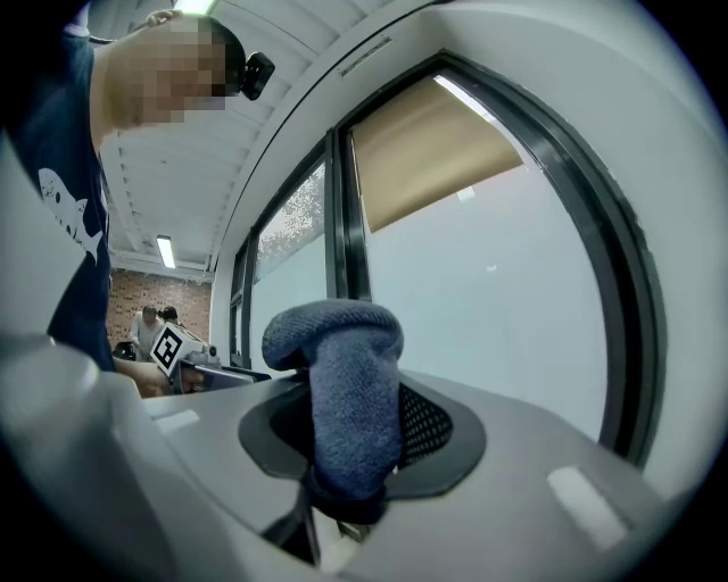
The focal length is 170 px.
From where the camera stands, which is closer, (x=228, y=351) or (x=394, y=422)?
(x=394, y=422)

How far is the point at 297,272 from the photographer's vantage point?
3.454 ft

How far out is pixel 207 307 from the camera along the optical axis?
107.35 inches

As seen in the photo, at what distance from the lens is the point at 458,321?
1.388 feet

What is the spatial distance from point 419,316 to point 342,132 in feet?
4.06

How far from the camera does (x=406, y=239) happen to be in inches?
22.08

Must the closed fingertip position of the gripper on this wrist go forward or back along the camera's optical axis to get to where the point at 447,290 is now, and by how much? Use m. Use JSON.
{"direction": "forward", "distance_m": 0.349}

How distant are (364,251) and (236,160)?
1.57 metres

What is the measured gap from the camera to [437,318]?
1.520 ft

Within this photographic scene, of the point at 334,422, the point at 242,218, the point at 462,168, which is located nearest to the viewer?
the point at 334,422

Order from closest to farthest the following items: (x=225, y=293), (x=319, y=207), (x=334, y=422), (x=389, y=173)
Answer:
1. (x=334, y=422)
2. (x=389, y=173)
3. (x=319, y=207)
4. (x=225, y=293)

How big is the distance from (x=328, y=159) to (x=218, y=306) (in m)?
2.58

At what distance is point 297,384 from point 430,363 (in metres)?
0.47

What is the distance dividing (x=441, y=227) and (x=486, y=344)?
355mm

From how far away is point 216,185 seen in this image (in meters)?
1.29

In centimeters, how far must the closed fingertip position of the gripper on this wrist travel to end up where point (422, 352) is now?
43.5

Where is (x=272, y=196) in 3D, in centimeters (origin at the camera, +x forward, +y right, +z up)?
(153.9, -94.9, 93.6)

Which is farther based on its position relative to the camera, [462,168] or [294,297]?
[294,297]

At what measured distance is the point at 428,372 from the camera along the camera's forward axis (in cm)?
45.3

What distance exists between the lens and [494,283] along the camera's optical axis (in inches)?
14.81

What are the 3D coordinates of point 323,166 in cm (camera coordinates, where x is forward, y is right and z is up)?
(106.3, -28.7, 85.5)

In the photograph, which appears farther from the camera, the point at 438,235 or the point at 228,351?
the point at 228,351

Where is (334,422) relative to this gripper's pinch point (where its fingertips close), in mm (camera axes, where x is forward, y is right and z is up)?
(-42, -6, -8)

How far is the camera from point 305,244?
1.03 metres

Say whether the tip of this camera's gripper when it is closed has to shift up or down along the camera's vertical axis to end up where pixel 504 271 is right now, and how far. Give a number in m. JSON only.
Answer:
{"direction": "up", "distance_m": 0.091}

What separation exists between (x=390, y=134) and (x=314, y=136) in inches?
30.20

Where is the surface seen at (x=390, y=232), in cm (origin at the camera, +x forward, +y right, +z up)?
(60.7, 9.8, 19.7)
